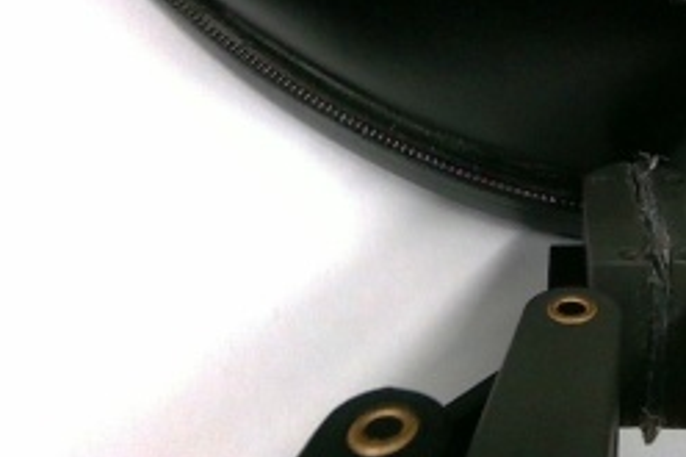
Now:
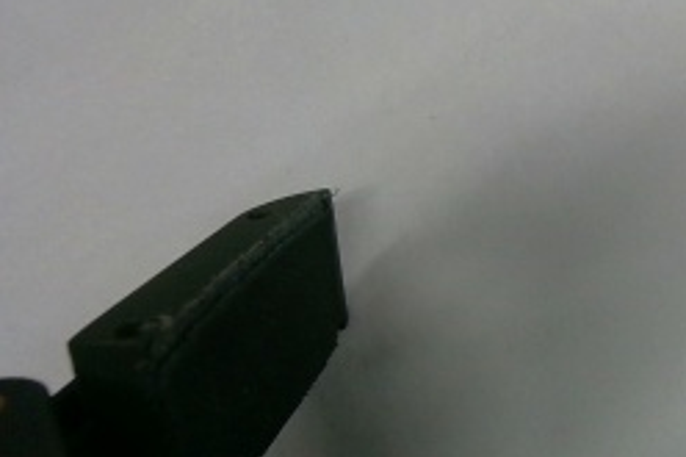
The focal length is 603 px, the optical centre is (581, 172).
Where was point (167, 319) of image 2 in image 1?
on the gripper
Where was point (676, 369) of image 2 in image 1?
out of view
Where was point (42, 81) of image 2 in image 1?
out of view
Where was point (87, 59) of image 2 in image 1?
out of view
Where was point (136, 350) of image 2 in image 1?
on the gripper
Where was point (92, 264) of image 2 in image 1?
out of view
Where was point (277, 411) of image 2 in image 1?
on the gripper
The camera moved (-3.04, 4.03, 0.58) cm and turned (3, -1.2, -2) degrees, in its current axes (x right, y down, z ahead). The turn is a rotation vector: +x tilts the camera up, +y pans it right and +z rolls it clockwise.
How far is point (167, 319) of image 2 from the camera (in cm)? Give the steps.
Match in image 1: it moves with the camera, so can't triangulate
Depth by eye ≈ 5.5 cm
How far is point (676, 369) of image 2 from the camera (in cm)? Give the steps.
Match in image 1: out of view, so can't triangulate
Depth by eye ≈ 9.7 cm
